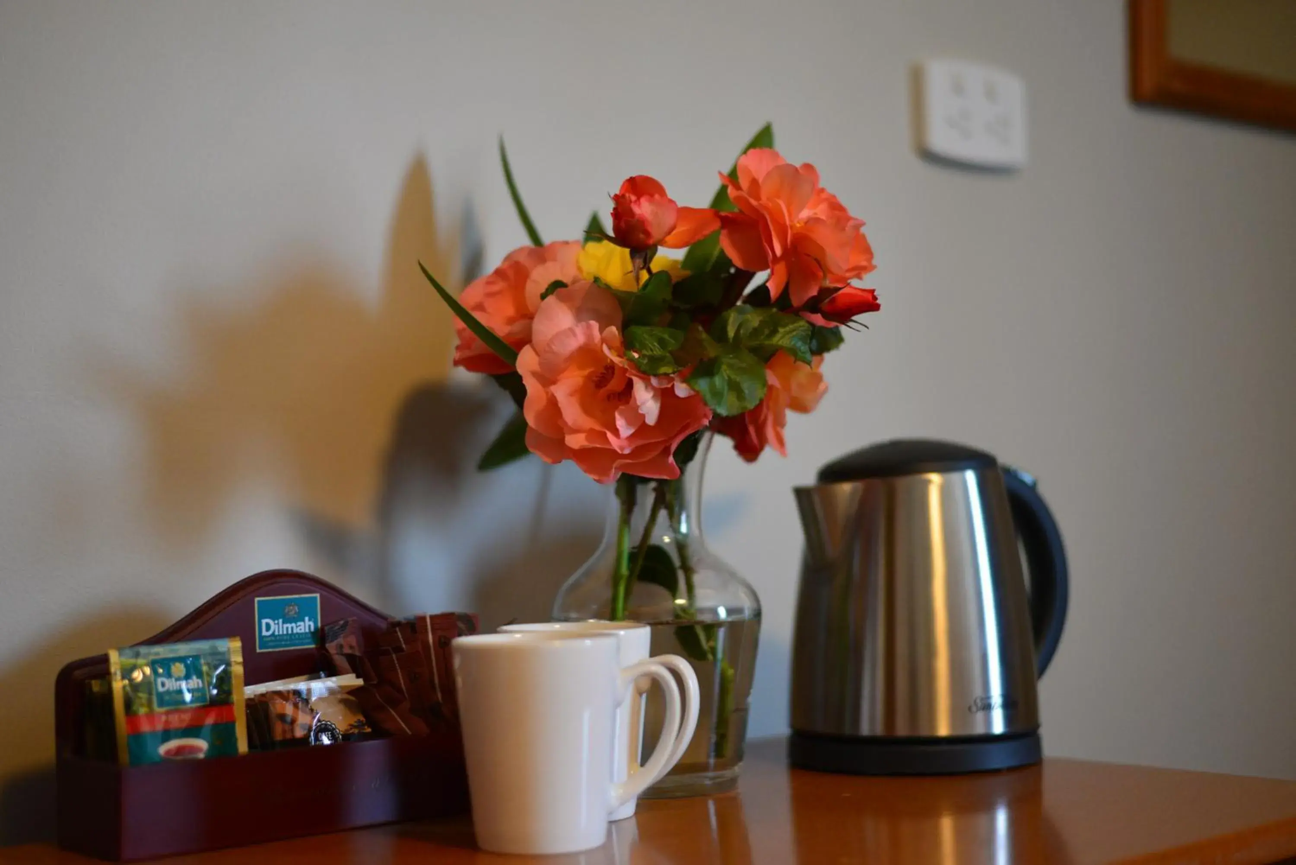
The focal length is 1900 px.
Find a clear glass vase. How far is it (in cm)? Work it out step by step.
Location: (678, 615)
Edge pixels: (634, 478), (727, 789)
Apparent size = sqrt((727 - 634)**2 + (789 - 478)**2) = 325 px
Real size ~ 18.5 cm
Distance = focal length * real size / apparent size = 1900 * 18.5 / 325 = 108.2 cm
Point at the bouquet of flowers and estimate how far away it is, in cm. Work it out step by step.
Location: (669, 327)
Edge pixels: (482, 459), (859, 222)
Apparent size = sqrt((859 - 482)**2 + (459 - 222)**2) = 445 px
Real size ~ 24.1 cm
Distance = focal length * real size / apparent size = 1900 * 24.1 / 445 = 102.9 cm
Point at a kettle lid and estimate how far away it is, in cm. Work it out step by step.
Location: (905, 461)
Edge pixels: (819, 470), (992, 456)
Apparent size = sqrt((992 - 819)**2 + (470 - 456)**2) = 174 px
Real size ~ 10.5 cm
Distance = focal length * real size / apparent size = 1900 * 10.5 / 174 = 114.7 cm
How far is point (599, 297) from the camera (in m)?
1.027
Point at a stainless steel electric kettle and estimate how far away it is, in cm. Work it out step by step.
Location: (923, 614)
Edge pixels: (902, 772), (944, 443)
Apparent size = sqrt((944 - 902)**2 + (772 - 443)**2) = 332 px
Real size ~ 19.8 cm
Distance = focal length * real size / apparent size = 1900 * 19.8 / 332 = 113.3 cm
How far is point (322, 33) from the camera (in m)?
1.176
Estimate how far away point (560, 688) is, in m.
0.919
